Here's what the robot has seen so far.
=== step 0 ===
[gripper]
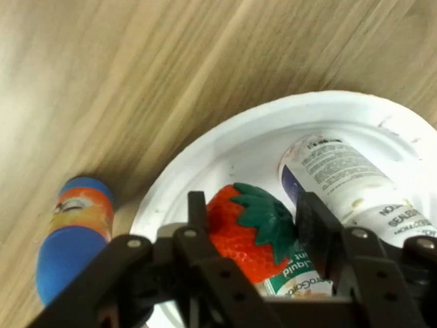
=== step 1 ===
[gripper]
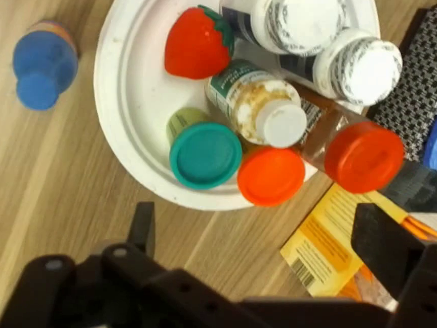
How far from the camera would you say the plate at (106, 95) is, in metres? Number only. 0.248
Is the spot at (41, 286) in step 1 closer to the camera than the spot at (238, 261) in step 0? Yes
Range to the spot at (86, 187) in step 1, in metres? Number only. 0.296
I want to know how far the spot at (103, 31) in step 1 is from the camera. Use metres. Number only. 0.230
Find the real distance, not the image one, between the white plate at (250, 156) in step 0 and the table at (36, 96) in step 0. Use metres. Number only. 0.123
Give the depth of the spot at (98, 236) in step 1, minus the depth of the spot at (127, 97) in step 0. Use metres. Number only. 0.126
